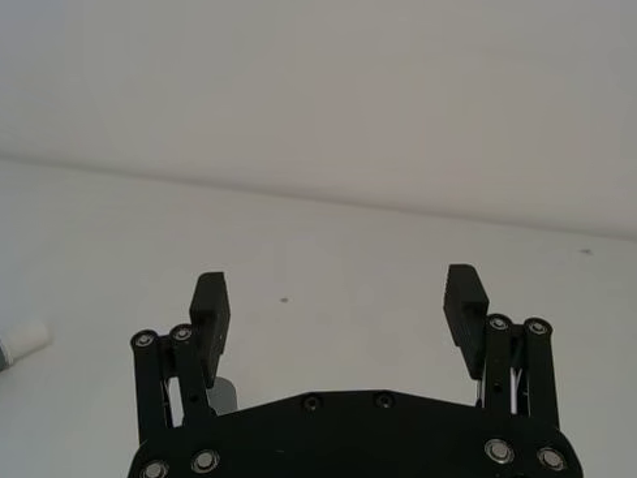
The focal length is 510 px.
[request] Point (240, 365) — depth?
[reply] Looks like 30.8 cm.
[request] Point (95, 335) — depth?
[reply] Looks like 32.4 cm.
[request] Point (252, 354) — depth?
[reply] Looks like 31.5 cm.
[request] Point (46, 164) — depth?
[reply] Looks like 52.4 cm.
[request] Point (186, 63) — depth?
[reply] Looks like 43.1 cm.
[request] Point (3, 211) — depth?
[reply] Looks like 43.9 cm.
